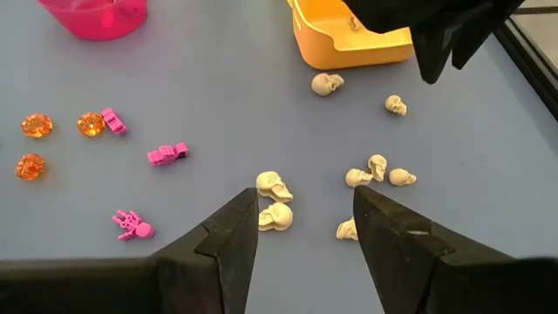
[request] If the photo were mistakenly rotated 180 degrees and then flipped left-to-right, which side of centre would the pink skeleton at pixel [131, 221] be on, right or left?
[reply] left
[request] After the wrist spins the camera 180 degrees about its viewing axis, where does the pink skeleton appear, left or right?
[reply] right
